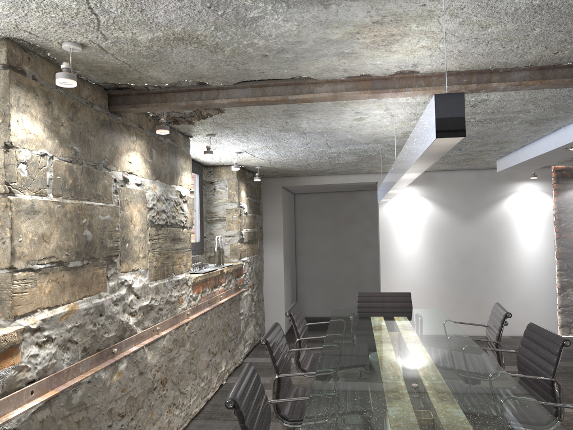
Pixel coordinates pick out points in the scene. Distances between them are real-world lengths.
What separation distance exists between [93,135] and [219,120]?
105 cm

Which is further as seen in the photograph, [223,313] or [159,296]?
[223,313]

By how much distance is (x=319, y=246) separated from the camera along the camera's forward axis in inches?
318

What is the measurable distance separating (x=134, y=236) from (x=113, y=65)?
1025 mm

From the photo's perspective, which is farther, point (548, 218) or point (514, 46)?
point (548, 218)

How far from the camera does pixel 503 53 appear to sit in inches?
84.7

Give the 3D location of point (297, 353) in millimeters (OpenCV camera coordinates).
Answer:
(79, 972, 3498)

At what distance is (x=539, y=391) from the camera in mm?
2630

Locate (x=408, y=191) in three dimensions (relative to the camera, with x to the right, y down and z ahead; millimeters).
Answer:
(1614, -315, 6567)

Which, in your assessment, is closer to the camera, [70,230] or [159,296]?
[70,230]

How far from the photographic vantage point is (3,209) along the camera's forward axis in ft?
5.98

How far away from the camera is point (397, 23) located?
182cm

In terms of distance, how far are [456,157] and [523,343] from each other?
9.22ft

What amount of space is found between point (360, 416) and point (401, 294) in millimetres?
2681

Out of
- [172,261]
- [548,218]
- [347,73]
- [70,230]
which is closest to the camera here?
[70,230]

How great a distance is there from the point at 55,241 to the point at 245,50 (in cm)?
112

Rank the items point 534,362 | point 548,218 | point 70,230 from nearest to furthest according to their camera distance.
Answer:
point 70,230 → point 534,362 → point 548,218

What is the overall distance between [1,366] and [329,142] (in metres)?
3.08

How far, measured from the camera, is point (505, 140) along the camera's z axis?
4.34m

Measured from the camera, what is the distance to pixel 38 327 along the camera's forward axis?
6.40ft

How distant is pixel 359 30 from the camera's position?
186 centimetres

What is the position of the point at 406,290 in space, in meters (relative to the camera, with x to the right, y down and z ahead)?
(1.57, 0.99, 6.53)

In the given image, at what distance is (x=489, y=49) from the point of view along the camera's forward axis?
82.3 inches
